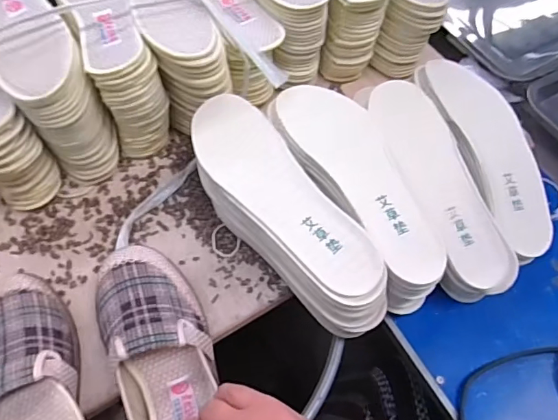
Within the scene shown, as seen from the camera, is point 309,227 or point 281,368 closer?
point 309,227

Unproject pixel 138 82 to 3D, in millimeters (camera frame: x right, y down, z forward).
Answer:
(-133, -121, 459)

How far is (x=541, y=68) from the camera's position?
662mm

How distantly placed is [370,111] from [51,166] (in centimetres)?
34.5

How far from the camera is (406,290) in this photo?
0.438 meters

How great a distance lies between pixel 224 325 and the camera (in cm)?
46.1

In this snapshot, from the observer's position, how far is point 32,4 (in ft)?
1.546

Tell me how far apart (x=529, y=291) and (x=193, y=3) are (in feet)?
1.576

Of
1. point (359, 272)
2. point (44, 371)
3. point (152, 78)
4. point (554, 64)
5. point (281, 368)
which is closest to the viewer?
point (44, 371)

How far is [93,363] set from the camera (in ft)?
1.447

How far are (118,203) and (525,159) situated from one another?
45.1cm

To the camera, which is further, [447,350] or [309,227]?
[447,350]

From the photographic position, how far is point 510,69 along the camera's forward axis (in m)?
0.672

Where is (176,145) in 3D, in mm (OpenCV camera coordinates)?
(-123, -77, 572)

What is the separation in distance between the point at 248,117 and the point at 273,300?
18.7 centimetres

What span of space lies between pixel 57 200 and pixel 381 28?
0.439 metres

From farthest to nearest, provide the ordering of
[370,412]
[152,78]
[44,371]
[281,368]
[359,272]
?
[281,368]
[370,412]
[152,78]
[359,272]
[44,371]

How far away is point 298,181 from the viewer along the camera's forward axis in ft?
1.504

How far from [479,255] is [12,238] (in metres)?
0.478

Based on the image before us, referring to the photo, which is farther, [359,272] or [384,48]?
[384,48]

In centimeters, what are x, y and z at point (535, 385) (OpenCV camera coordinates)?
(26.4, 18.0, 48.2)

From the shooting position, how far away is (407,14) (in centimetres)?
58.5

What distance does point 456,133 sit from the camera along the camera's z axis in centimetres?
53.0
